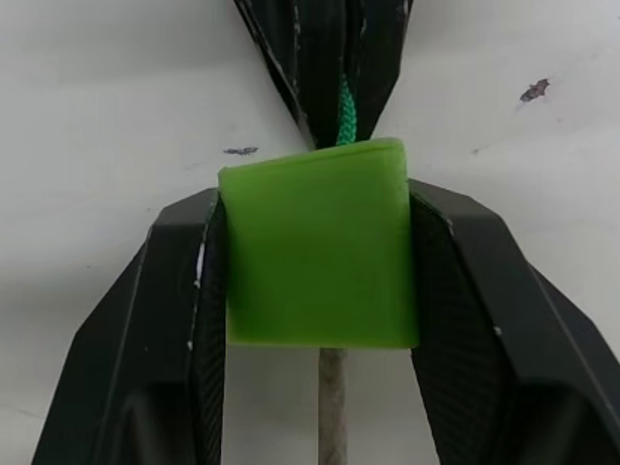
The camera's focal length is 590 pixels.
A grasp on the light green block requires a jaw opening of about 2.6 cm.
